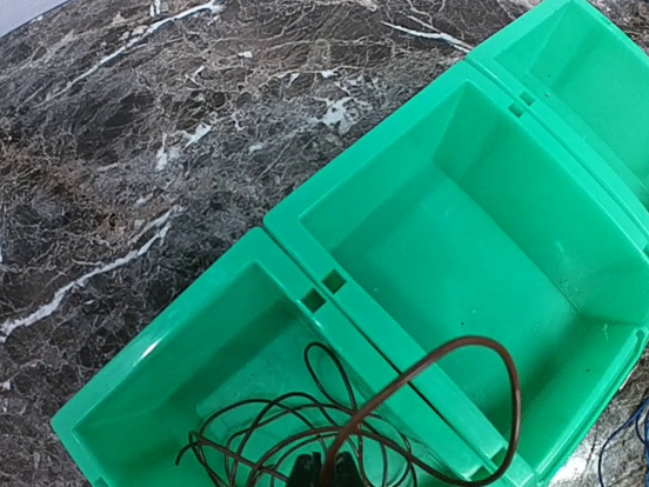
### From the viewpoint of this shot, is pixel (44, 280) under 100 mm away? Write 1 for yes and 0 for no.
0

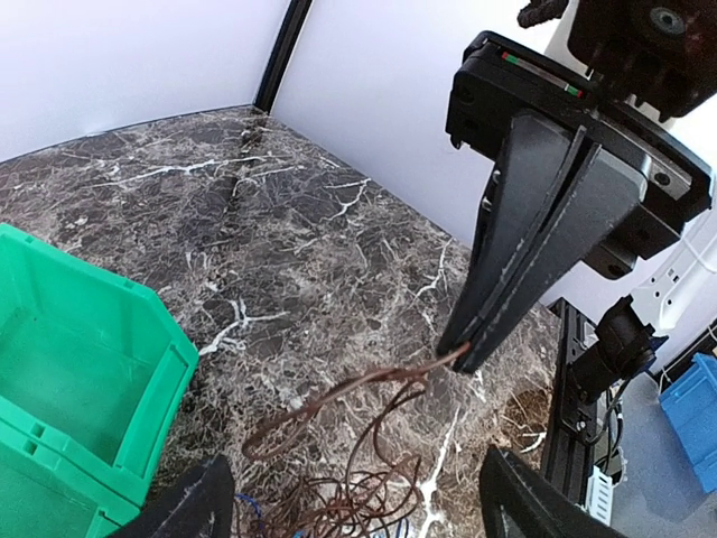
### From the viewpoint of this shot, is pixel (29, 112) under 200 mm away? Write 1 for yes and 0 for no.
0

